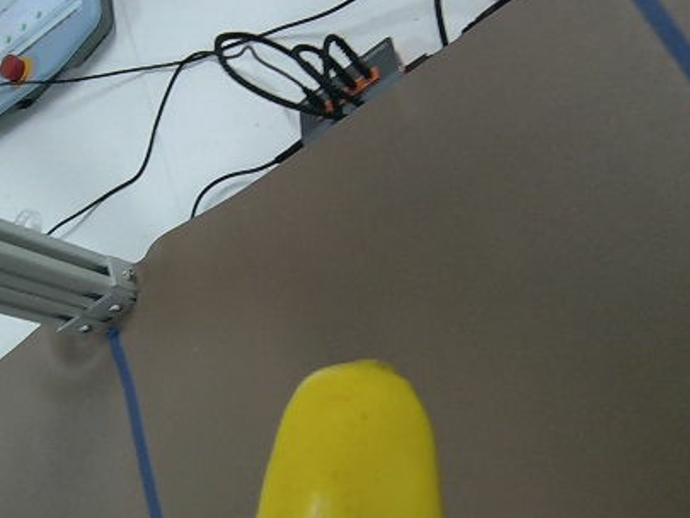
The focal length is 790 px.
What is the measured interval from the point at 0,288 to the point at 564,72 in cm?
36.3

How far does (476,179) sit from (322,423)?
0.303 m

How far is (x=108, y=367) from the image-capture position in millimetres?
556

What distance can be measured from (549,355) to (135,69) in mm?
566

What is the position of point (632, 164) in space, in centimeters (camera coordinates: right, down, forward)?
(14.1, -4.6, 40.3)

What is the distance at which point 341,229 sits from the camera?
0.483 meters

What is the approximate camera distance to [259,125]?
68.5cm

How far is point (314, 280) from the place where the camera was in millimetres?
483

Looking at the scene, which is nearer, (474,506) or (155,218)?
(474,506)

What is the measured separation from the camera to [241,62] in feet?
2.359

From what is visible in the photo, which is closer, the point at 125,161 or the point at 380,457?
the point at 380,457

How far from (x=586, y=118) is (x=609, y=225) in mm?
61

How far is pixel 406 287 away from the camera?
449 mm

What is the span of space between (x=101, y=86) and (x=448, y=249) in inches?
20.71

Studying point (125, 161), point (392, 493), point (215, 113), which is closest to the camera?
point (392, 493)

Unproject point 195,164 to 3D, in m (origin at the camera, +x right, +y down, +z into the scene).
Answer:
(-0.138, -0.087, 0.716)

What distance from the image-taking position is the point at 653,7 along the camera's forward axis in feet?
1.376

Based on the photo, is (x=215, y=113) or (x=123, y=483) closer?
(x=123, y=483)

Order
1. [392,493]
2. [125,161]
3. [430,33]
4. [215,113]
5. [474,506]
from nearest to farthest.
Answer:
[392,493] < [474,506] < [430,33] < [215,113] < [125,161]

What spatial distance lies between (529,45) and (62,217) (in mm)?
537

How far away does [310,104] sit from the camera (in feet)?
1.992

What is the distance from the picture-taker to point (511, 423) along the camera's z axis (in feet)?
1.308

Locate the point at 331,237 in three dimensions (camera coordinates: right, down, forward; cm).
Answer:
(-0.9, -1.3, 48.6)
